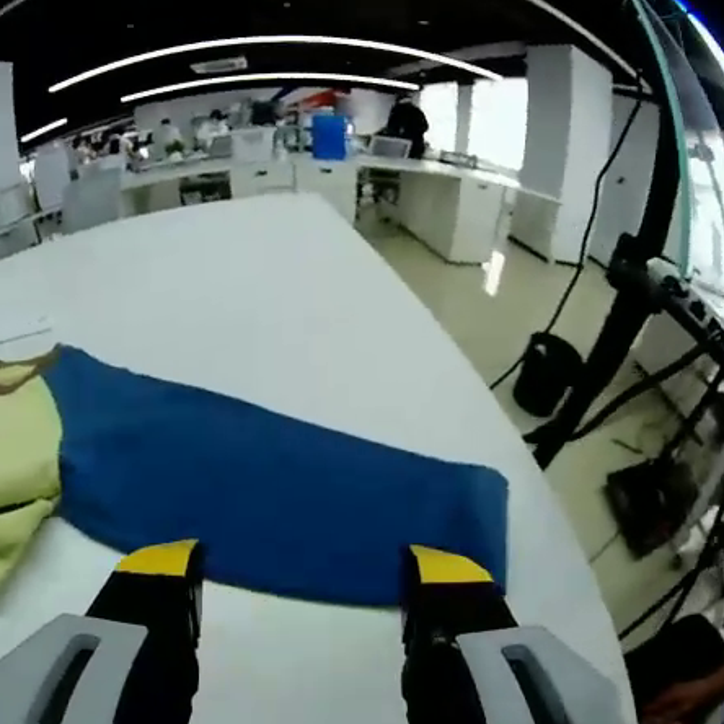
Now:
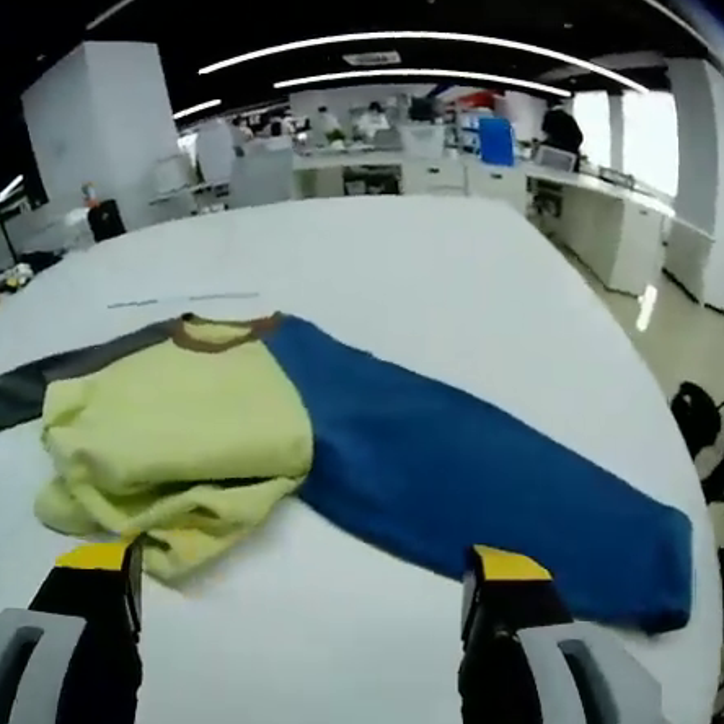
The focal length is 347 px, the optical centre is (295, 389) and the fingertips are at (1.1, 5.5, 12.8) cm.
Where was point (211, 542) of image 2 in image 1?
out of view
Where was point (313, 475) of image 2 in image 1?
[64, 493]
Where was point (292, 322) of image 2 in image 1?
[68, 352]
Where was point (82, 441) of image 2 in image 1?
out of view
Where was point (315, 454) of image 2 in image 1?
[61, 474]
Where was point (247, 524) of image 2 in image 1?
[19, 544]
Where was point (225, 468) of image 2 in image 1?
out of view
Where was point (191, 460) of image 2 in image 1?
out of view
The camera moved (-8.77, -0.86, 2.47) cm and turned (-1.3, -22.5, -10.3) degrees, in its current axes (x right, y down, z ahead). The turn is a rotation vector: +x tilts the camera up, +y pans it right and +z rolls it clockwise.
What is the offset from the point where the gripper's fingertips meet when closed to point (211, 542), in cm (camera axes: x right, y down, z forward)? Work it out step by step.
Match in image 1: out of view, so can't triangulate
Depth by eye ≈ 17.0 cm
Right of the camera ≈ -4.5 cm
Down from the camera ≈ 8.3 cm
From the fingertips = (right, down, depth) - fingertips = (-4.5, 8.3, 17.0) - (1.1, 5.5, 12.8) = (-5.6, 2.8, 4.2) cm
Between the fingers? no
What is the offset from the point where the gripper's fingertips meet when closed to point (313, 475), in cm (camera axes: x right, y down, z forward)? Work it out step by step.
Match in image 1: (64, 493)
Lens distortion: too large to triangulate
Depth by eye ≈ 20.2 cm
Right of the camera = (x - centre x) * depth / focal length = (313 - 295) * 20.2 / 347 = 1.0 cm
Down from the camera = (y - centre y) * depth / focal length = (475 - 389) * 20.2 / 347 = 5.0 cm
From the fingertips = (right, down, depth) - fingertips = (1.0, 5.0, 20.2) - (1.1, 5.5, 12.8) = (-0.1, -0.5, 7.4) cm
Between the fingers? no
